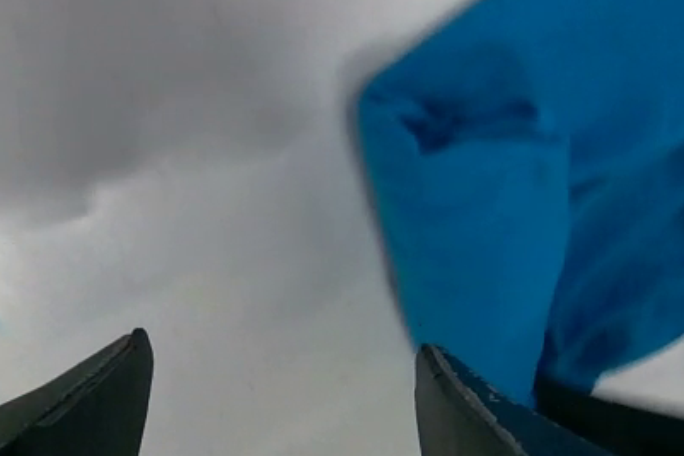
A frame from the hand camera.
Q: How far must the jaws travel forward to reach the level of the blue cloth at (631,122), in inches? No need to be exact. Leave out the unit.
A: 4
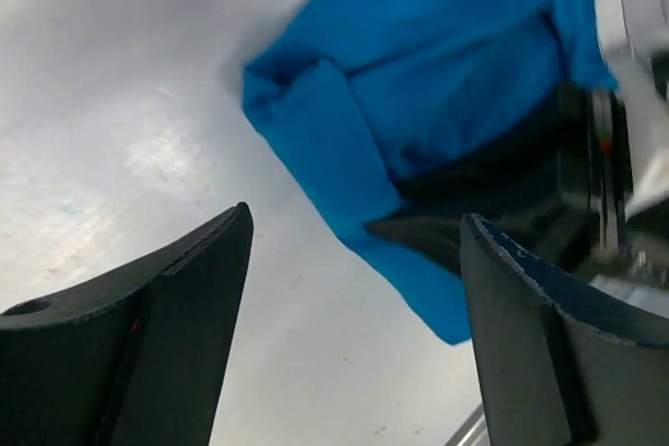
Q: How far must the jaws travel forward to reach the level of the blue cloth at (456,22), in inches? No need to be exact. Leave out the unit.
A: 6
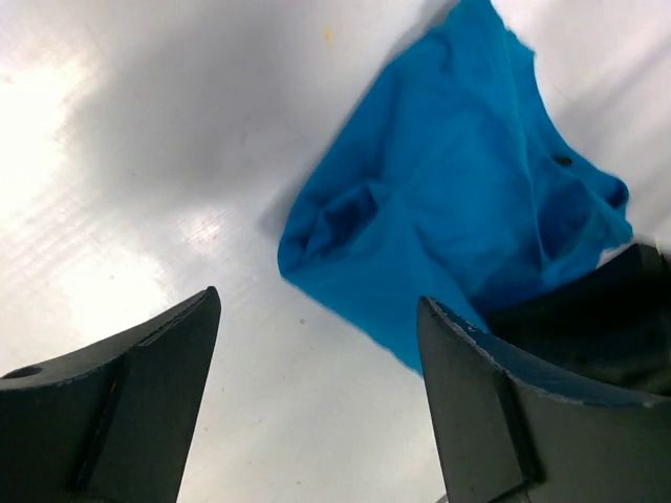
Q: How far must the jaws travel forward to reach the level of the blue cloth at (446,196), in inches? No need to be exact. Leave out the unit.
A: 4
